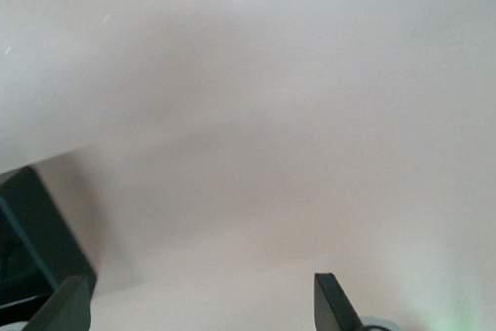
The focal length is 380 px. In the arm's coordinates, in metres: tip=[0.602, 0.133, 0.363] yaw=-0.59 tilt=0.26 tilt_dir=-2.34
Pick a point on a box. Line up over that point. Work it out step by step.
Box: pixel (28, 220)
Spot straight below the gripper: (229, 88)
Offset right in the picture ≈ -0.256 m
Offset up in the picture ≈ -0.151 m
Picture right, in the arm's axes = (cos(yaw), sin(yaw)) = (cos(-0.59), sin(-0.59)) = (0.831, -0.556)
Picture up, in the arm's axes = (-sin(yaw), cos(yaw)) = (0.556, 0.831)
Move = offset right × picture right + offset up × picture up = -0.256 × (0.831, -0.556) + (-0.151) × (0.556, 0.831) = (-0.297, 0.017) m
Goal = tip + move = (0.602, 0.133) + (-0.297, 0.017) = (0.305, 0.150) m
Distance to move = √((-0.297)² + 0.017²) = 0.297 m
Lined up before moving (within 0.02 m)? 0.297 ≥ 0.02, so no
